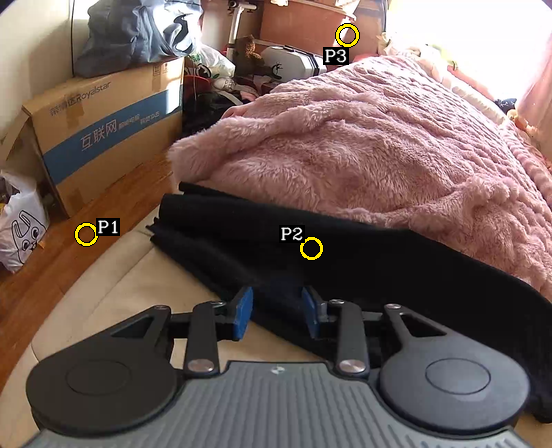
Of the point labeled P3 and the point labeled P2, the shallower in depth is the point labeled P2.
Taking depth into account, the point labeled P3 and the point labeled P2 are 194.9 cm apart.
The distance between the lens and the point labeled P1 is 67.1 cm.
